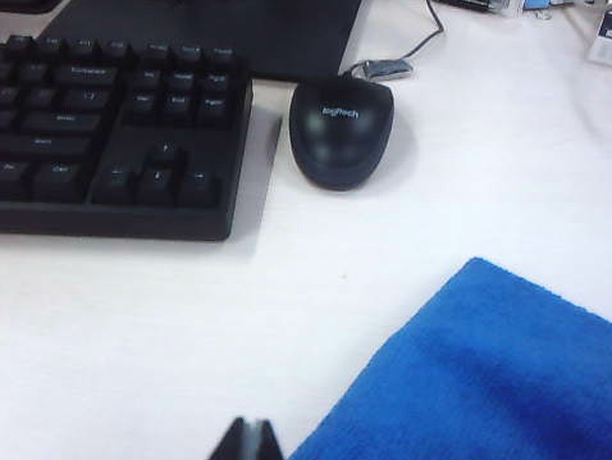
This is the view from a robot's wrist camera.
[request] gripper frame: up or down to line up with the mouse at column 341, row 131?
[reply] down
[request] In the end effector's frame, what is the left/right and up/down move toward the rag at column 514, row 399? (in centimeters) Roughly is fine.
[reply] right: 8 centimeters and down: 8 centimeters
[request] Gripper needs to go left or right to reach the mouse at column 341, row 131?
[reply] right
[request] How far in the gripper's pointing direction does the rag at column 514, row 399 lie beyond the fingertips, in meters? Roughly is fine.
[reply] 0.08 meters
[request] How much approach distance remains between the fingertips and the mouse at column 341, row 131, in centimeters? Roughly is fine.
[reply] 23 centimeters
